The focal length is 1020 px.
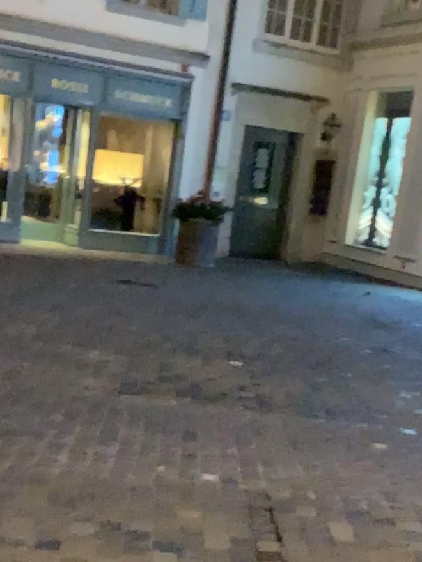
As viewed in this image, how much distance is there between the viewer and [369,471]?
481 cm

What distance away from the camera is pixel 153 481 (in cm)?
429

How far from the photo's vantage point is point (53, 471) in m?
4.24

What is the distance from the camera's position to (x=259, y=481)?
14.7 ft
